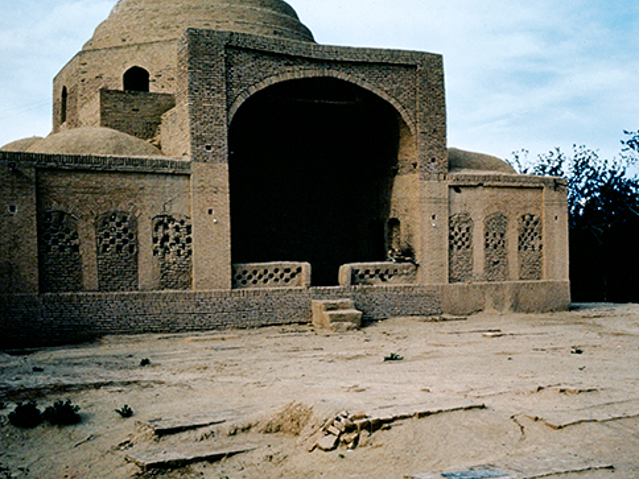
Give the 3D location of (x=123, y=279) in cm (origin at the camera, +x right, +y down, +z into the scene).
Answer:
(-388, 78, 1435)

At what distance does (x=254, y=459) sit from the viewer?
6.65 m

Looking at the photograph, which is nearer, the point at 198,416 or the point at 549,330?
the point at 198,416

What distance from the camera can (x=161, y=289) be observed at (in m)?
14.7

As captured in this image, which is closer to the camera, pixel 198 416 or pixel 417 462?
pixel 417 462

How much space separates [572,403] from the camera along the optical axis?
7.62 meters

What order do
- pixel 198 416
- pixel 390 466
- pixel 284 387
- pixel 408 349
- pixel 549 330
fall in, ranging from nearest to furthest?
pixel 390 466, pixel 198 416, pixel 284 387, pixel 408 349, pixel 549 330

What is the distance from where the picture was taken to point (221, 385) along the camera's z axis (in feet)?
30.5

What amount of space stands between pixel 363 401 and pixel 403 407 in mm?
507

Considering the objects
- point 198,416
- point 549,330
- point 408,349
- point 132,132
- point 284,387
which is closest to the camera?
point 198,416

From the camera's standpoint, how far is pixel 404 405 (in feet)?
24.1

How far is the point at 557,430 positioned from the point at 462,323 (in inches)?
376

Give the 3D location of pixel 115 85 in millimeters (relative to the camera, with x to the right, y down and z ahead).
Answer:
(-5464, -4138, 19393)

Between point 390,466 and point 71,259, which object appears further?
point 71,259

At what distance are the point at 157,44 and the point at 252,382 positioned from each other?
1256 centimetres

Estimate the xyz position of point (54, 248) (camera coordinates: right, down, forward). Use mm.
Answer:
(-5052, 176, 13828)

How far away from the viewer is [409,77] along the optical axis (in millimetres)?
17736

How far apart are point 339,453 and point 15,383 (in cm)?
522

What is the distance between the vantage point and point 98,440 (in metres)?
7.34

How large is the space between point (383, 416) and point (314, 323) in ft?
29.1

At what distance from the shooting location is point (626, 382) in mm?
8780

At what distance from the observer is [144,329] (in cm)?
1433

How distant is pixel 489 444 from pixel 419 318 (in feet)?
34.0
